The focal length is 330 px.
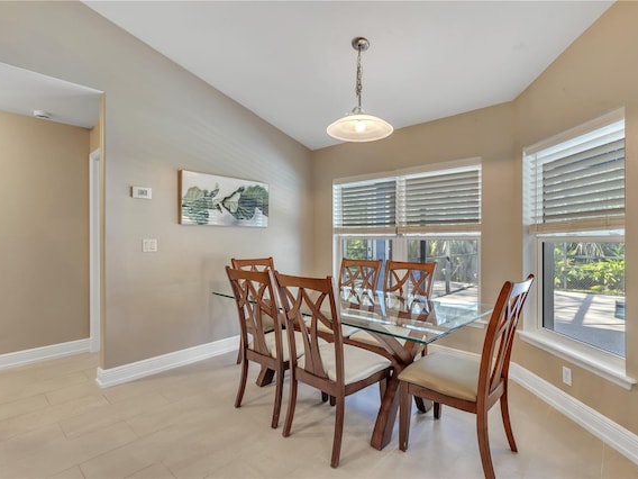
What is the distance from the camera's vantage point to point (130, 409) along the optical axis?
2.45 metres

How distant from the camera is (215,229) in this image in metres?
3.55

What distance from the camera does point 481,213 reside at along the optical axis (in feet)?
10.2

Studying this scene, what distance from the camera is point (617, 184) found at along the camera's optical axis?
1.99 meters

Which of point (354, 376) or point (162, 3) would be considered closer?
point (354, 376)

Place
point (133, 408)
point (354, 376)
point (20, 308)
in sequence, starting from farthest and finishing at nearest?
point (20, 308), point (133, 408), point (354, 376)

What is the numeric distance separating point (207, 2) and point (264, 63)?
2.09ft

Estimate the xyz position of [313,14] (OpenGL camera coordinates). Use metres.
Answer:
(-0.03, 1.53, -2.27)

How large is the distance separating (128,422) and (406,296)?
2.26 metres

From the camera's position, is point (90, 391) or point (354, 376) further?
point (90, 391)

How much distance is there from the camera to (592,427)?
2.04 meters

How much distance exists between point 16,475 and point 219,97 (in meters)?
3.26

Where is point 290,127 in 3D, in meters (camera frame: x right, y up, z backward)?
(-0.34, 1.34, -4.04)

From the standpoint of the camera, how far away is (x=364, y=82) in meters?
2.87

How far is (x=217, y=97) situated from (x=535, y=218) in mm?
3228

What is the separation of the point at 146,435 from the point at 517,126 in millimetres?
3624

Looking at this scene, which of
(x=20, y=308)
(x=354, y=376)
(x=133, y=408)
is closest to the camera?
(x=354, y=376)

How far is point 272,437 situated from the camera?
2.07 m

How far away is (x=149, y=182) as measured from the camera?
308 cm

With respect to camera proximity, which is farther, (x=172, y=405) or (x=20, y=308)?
(x=20, y=308)

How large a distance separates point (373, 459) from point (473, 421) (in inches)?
32.2

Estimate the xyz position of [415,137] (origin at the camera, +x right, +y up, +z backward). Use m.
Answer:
(1.03, 1.08, -3.53)

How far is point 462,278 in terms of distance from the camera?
10.8ft
